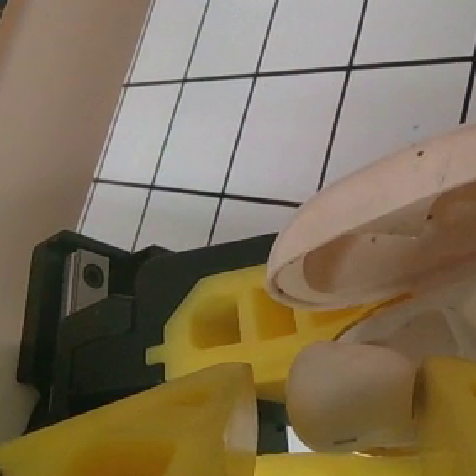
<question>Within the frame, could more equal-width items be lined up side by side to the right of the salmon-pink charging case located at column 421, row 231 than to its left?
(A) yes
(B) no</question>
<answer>B</answer>
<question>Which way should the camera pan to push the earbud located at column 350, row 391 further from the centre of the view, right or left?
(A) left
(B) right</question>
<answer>A</answer>
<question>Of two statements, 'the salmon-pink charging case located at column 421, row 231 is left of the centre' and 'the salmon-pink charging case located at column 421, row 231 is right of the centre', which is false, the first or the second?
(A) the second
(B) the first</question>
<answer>B</answer>
